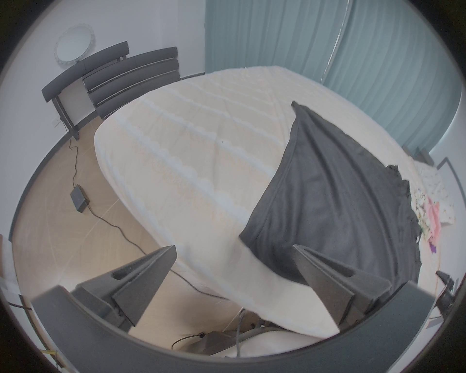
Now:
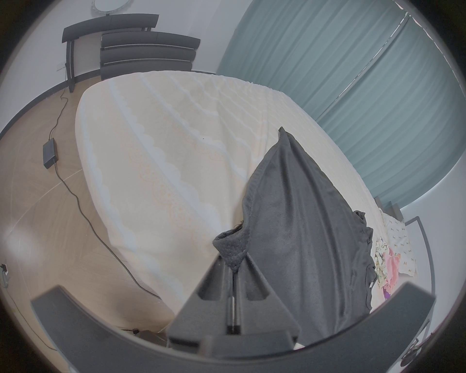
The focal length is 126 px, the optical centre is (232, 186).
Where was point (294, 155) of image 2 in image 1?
[315, 125]
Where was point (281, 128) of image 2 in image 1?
[293, 102]
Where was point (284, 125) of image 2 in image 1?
[294, 98]
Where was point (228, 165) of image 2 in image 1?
[260, 154]
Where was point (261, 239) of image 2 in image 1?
[312, 215]
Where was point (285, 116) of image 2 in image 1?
[291, 89]
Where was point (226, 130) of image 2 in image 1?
[244, 121]
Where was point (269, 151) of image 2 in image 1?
[291, 129]
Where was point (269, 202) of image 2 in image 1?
[309, 178]
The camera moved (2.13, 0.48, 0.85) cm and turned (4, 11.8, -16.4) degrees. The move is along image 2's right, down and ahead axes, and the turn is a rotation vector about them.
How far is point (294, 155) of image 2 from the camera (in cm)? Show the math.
Match in image 1: (315, 125)
Lens distortion: too large to triangulate
Estimated depth ≈ 30.4 cm
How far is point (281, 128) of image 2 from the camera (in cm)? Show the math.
Match in image 1: (293, 102)
Lens distortion: too large to triangulate
Estimated depth ≈ 34.7 cm
